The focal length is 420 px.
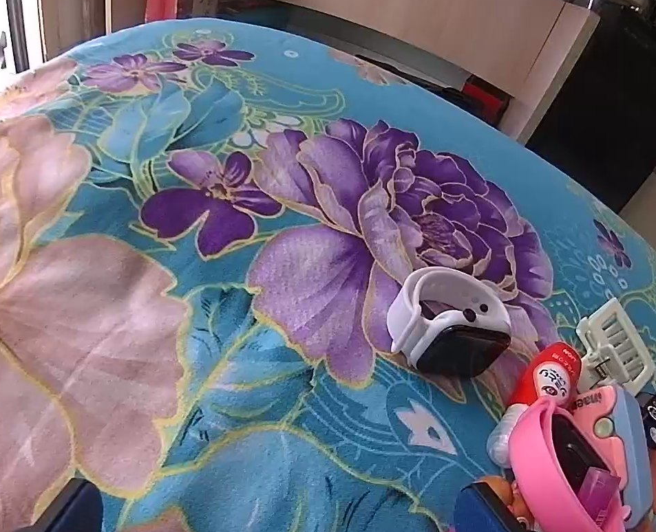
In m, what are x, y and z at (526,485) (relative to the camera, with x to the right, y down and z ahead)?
(0.065, 0.064, 0.109)

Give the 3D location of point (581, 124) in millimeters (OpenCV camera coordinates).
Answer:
(727, -444, 1017)

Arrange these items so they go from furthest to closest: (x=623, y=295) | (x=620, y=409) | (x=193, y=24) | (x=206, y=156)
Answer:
(x=193, y=24), (x=623, y=295), (x=206, y=156), (x=620, y=409)

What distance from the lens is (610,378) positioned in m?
0.186

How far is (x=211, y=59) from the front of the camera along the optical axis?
31.4cm

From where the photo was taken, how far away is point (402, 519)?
12.5 cm

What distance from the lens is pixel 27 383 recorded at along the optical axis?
0.117 m

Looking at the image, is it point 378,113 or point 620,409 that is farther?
point 378,113

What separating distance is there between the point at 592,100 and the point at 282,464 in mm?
1259

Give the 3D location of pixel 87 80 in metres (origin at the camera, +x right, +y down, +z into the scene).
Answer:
(-0.164, -0.146, 0.251)

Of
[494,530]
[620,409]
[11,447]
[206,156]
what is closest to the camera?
[494,530]

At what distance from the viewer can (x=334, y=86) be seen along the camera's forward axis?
0.326 meters

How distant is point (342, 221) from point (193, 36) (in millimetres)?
267

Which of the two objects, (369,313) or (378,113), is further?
(378,113)

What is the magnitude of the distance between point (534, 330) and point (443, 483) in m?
0.111

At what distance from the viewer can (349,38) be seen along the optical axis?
1479mm

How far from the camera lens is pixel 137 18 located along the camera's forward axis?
1096 mm

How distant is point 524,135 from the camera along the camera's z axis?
0.886 meters

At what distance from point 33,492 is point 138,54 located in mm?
327

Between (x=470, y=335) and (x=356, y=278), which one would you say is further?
(x=356, y=278)

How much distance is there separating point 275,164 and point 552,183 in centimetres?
24.6

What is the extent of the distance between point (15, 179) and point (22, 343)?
9.9 cm

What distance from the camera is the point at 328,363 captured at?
15.8cm
